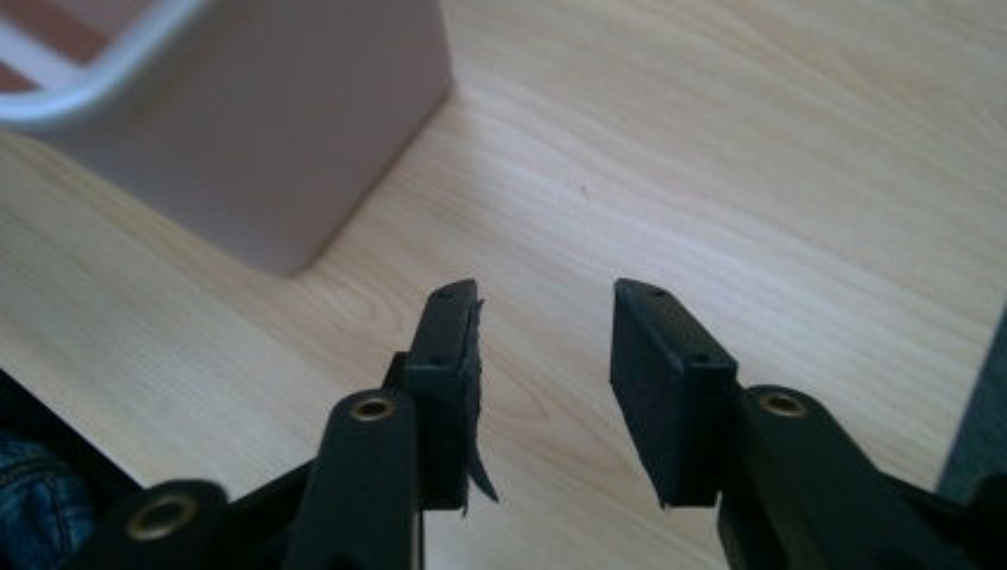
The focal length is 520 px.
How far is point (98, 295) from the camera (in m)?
0.26
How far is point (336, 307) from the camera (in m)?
0.24
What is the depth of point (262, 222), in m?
0.21
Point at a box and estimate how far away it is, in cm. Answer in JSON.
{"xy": [271, 117], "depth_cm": 18.2}
